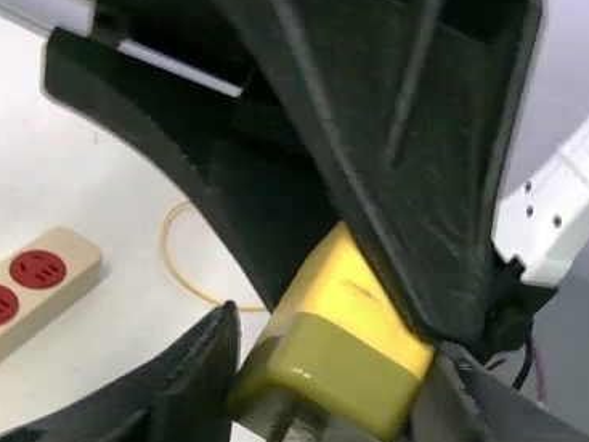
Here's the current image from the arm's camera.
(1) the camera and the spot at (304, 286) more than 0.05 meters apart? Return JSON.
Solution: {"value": true}
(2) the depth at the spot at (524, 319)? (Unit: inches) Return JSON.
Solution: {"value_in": 17.8}
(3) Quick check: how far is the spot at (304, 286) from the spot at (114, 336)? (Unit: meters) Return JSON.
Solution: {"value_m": 0.389}
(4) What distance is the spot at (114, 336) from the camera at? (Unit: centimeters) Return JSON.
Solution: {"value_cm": 47.7}
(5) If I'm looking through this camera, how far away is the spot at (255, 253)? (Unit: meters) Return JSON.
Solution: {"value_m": 0.153}
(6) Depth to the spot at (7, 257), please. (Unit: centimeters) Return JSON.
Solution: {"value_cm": 46.3}
